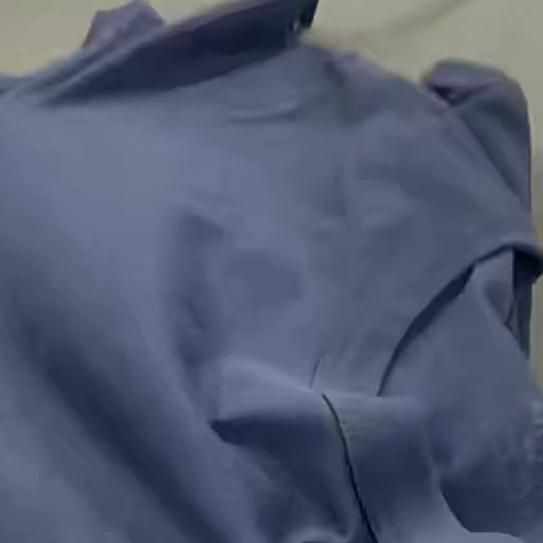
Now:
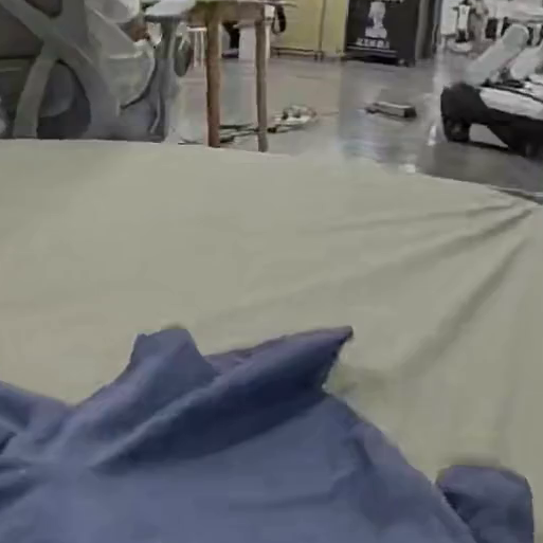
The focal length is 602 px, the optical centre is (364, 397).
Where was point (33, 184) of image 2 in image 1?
out of view
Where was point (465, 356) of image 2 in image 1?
[452, 27]
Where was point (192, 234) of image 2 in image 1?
out of view
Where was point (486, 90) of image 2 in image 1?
out of view
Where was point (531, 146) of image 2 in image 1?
out of view
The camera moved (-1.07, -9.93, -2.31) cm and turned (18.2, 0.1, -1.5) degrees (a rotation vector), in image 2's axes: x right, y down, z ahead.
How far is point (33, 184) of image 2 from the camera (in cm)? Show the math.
Match in image 1: out of view, so can't triangulate
Estimated depth ≈ 73.8 cm
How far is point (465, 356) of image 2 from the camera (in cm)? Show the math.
Match in image 1: (452, 27)
Lens distortion: too large to triangulate
Estimated depth ≈ 46.2 cm
